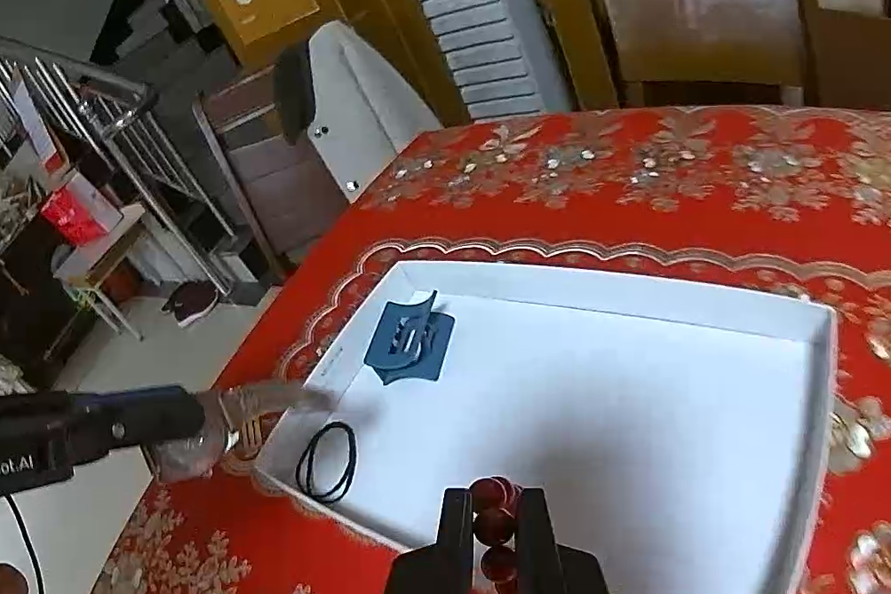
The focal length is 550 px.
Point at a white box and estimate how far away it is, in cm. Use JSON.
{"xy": [665, 412], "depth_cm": 31.1}
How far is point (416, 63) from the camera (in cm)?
108.2
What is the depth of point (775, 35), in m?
0.693
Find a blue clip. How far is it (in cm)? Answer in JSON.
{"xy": [409, 344], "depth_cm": 40.2}
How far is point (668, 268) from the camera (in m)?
0.387
